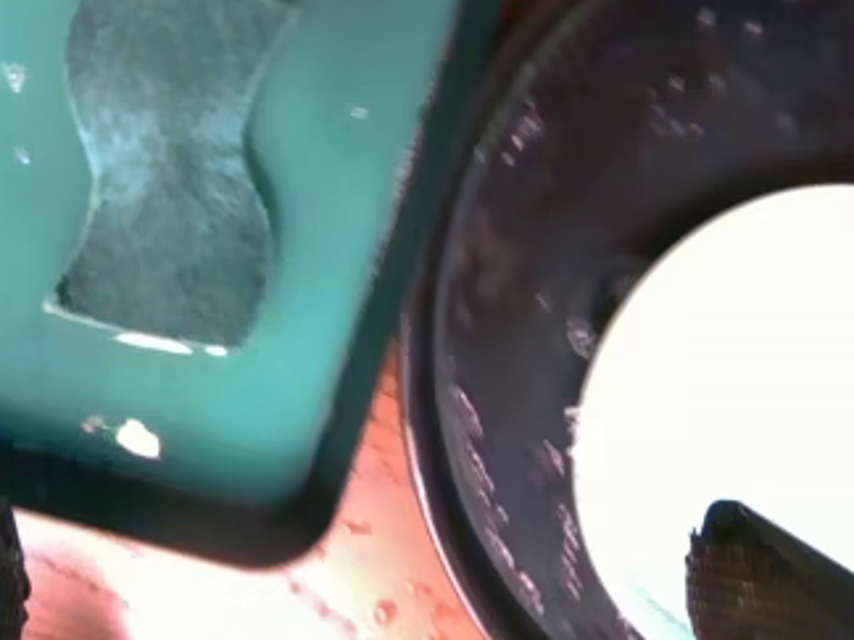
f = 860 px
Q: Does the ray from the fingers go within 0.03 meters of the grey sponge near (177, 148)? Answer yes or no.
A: no
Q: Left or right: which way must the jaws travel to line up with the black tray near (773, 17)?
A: right
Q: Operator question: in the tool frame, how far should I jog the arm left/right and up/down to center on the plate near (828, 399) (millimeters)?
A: 180 millimeters right, 123 millimeters down
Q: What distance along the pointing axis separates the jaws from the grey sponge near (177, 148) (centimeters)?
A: 19.3 centimeters
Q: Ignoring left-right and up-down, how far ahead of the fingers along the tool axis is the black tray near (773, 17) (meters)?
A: 0.239 meters
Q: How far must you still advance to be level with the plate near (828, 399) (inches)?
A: 7.6 inches
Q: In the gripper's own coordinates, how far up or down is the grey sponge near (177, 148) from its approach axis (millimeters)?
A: 24 millimeters down
